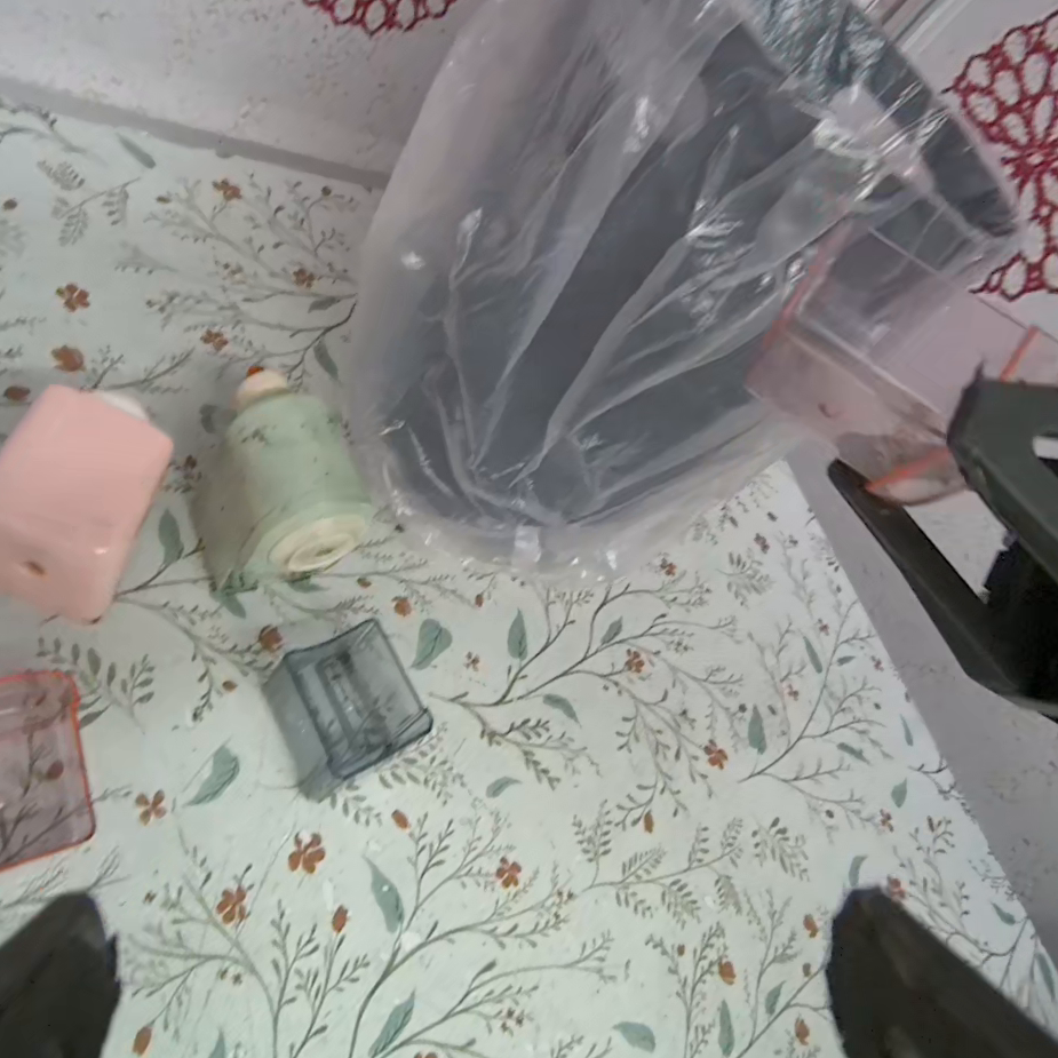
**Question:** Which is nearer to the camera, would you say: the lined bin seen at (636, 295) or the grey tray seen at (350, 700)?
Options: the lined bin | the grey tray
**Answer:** the lined bin

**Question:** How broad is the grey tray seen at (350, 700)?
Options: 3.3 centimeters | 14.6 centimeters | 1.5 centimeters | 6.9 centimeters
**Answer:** 6.9 centimeters

